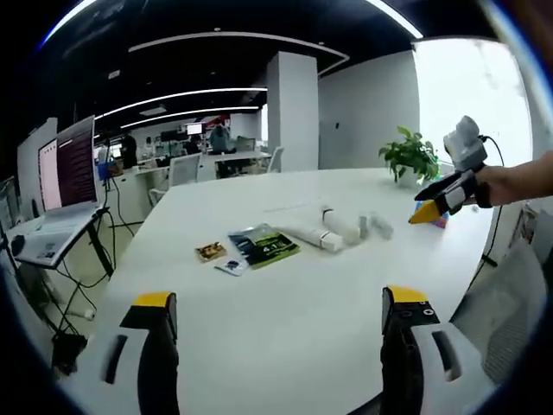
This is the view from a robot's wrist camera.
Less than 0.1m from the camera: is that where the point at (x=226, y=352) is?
no

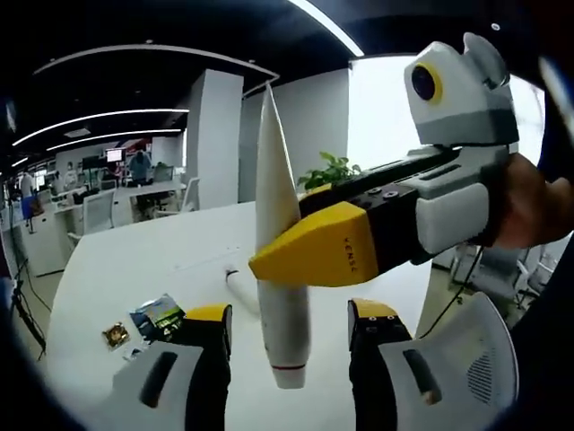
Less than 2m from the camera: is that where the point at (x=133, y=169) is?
no

